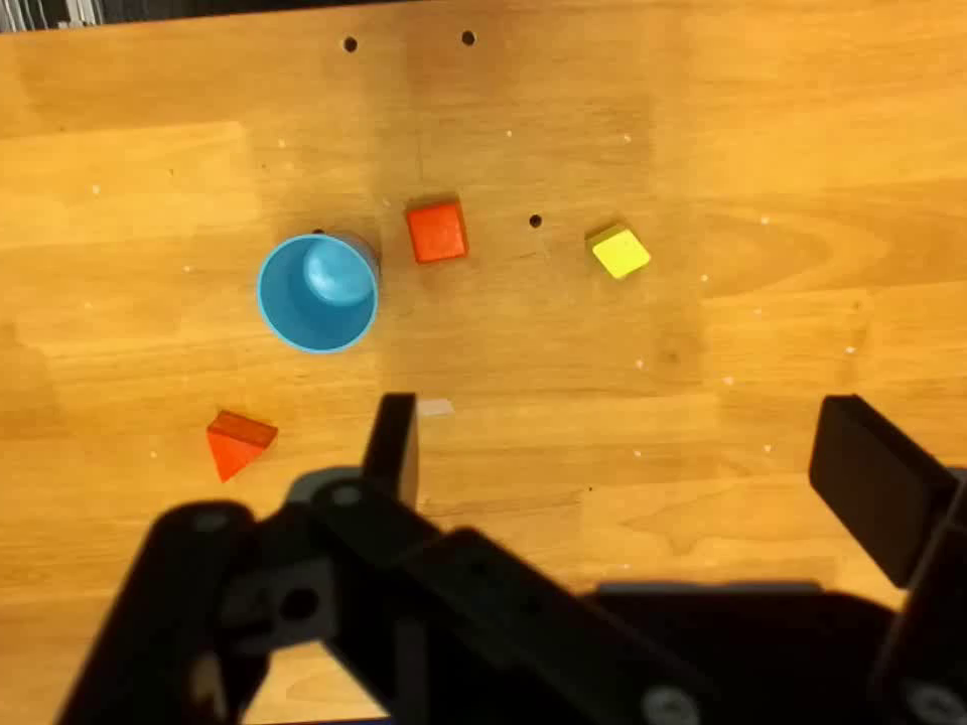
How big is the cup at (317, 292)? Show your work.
Physical span ≈ 8.7 cm
Edges: (317, 233), (317, 352)
Span in pixels = 352 - 233 = 119 px
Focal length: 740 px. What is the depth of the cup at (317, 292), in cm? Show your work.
Distance = focal length * physical span / span in pixels = 740 * 8.7 / 119 = 54.1 cm
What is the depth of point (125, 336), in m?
0.563
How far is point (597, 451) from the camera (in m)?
0.583
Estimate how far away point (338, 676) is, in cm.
65.5
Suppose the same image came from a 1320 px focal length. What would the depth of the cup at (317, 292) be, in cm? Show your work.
Distance = focal length * physical span / span in pixels = 1320 * 8.7 / 119 = 96.5 cm
